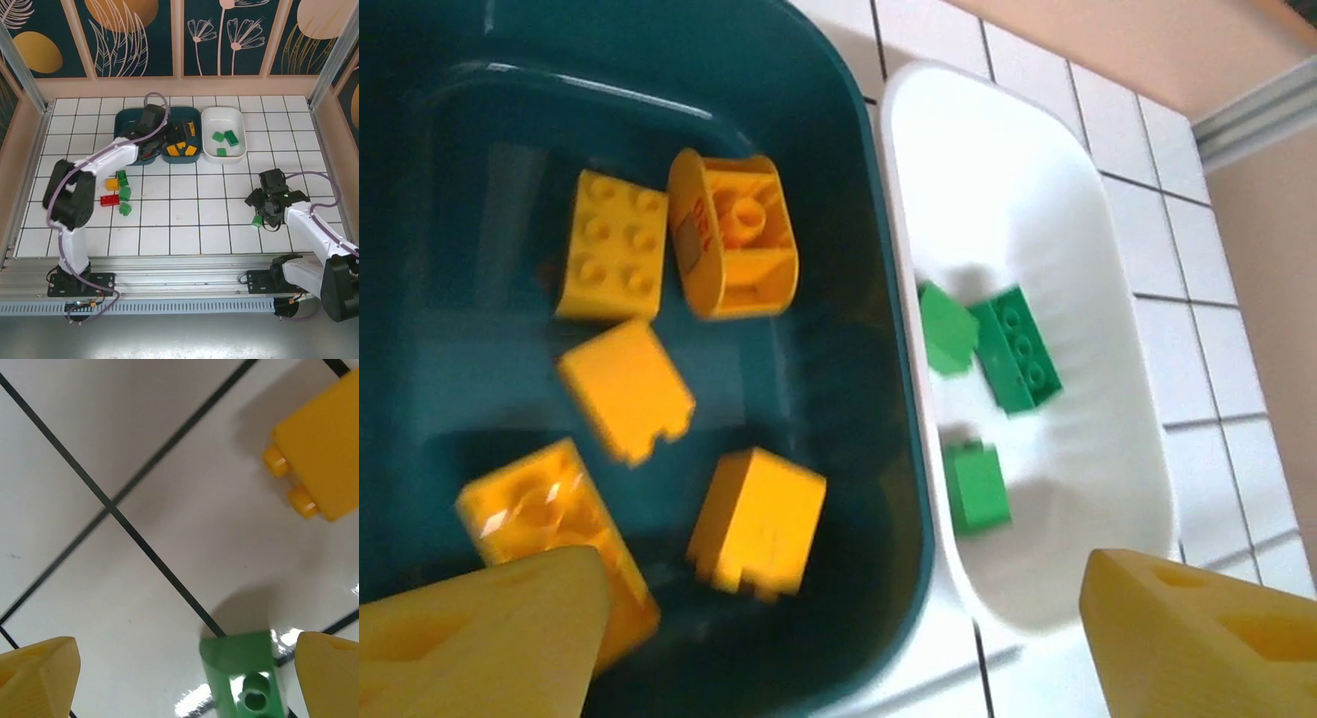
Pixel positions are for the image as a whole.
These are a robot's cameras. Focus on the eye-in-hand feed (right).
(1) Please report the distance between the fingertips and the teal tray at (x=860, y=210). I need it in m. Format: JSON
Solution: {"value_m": 0.160}
